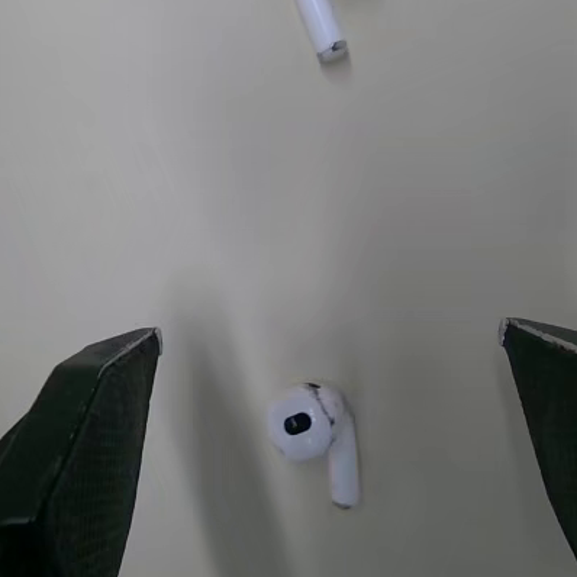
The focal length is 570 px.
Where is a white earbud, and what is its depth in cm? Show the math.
Position in the image: (309, 422)
Endpoints: (284, 395), (357, 469)
Size in pixels = √((357 − 284)² + (469 − 395)²) = 104 px
True size ≈ 2.3 cm
Depth = focal length × true size ÷ size in pixels = 570 × 2.3 ÷ 104 = 12.6 cm
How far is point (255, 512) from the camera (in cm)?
13.1
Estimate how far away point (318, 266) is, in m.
0.118
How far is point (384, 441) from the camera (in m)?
0.124
